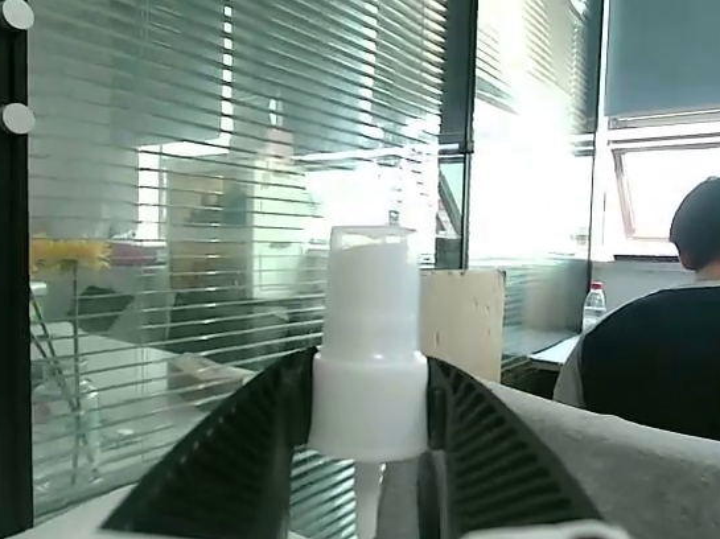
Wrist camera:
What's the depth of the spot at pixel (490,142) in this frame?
61.3 inches
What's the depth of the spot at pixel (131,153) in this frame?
30.8 inches
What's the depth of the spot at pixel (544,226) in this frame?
74.1 inches
